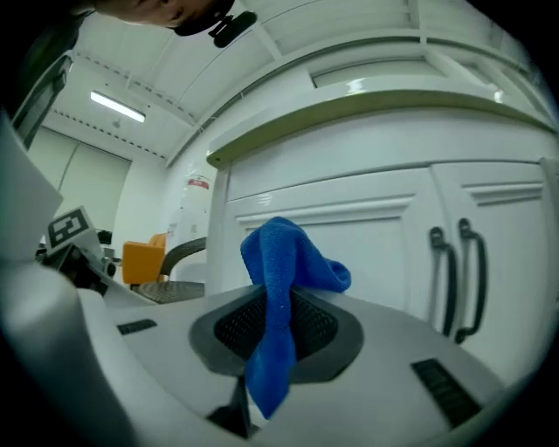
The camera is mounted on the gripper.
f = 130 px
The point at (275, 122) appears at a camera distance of 7 in.
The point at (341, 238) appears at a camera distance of 5 in.
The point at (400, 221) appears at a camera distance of 4 in.
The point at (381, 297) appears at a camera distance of 4 in.
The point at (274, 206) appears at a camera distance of 7 in.
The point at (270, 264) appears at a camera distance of 4 in.
